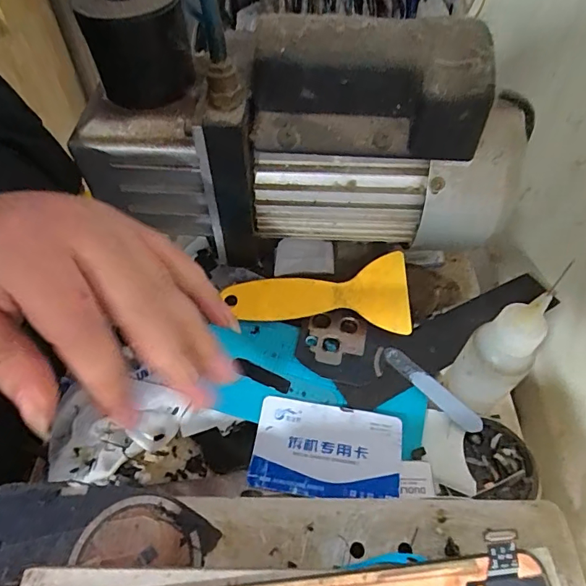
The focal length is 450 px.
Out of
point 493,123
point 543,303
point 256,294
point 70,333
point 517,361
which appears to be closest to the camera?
point 70,333

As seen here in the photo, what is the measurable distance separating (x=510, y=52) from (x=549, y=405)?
359mm

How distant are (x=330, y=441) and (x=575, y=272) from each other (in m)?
0.232

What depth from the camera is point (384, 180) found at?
27.6 centimetres

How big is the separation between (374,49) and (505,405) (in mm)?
239

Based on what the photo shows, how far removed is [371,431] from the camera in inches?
10.77

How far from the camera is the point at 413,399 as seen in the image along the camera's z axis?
0.963 ft

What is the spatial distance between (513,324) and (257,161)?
17.0 cm

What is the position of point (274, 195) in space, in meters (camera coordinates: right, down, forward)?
(-0.012, -0.061, 0.283)

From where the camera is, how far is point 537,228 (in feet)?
1.292

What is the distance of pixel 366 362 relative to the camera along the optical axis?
11.91 inches

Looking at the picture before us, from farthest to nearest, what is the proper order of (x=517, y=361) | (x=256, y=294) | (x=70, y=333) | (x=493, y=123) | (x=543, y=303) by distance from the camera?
(x=256, y=294) > (x=493, y=123) > (x=517, y=361) > (x=543, y=303) > (x=70, y=333)

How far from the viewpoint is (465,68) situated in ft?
0.763

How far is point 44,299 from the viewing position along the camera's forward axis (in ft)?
0.561

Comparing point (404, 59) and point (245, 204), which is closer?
point (404, 59)

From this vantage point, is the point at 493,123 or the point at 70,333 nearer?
the point at 70,333

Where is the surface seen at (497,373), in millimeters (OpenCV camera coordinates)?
(114, 45, 256)

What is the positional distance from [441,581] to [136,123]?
25.5cm

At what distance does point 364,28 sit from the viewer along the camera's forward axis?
0.234 m

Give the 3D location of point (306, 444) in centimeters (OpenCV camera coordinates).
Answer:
(0.8, 9.0, 27.4)

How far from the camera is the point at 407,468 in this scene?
10.32 inches

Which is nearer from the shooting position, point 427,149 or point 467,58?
point 467,58

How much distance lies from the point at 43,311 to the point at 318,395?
173 mm
